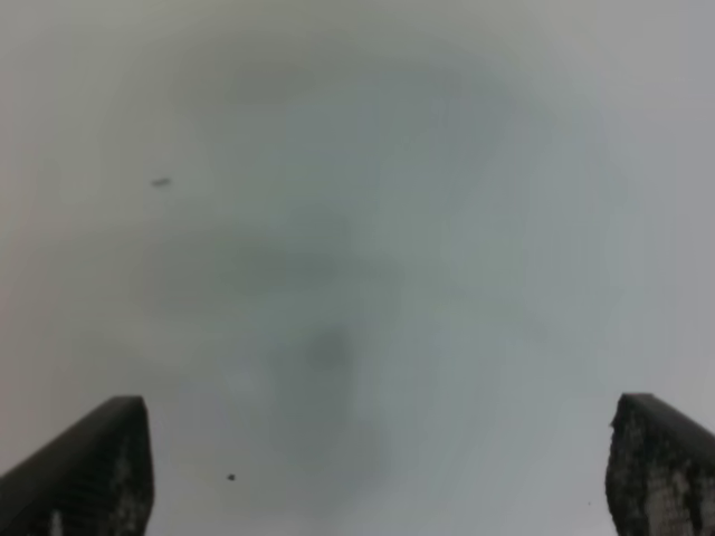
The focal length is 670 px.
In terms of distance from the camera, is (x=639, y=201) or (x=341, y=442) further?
(x=639, y=201)

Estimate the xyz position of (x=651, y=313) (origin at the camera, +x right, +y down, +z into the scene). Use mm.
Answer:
(117, 16, 268)

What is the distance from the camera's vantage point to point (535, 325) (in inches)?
10.55

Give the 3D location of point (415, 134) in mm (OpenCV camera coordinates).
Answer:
(26, -59, 289)

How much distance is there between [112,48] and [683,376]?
0.28 m

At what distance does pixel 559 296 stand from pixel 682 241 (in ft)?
0.18

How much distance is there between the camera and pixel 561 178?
283 mm

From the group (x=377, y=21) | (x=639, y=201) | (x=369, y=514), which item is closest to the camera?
(x=369, y=514)

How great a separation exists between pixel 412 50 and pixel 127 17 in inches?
5.07

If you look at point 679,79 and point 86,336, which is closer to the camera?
point 86,336

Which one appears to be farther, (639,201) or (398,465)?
(639,201)

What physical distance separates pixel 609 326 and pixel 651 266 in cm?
3.1

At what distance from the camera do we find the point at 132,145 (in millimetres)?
291

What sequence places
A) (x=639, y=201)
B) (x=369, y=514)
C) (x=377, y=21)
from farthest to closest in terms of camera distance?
1. (x=377, y=21)
2. (x=639, y=201)
3. (x=369, y=514)

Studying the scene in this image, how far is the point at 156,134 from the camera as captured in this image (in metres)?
0.29

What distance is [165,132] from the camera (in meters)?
0.29

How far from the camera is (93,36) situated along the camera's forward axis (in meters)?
0.30

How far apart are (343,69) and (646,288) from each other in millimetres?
157

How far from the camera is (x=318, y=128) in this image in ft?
0.95

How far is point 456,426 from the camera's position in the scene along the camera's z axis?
0.26 m

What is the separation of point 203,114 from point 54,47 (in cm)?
7.6

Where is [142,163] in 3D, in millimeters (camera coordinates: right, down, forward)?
(-91, -46, 288)

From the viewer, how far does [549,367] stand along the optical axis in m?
0.26
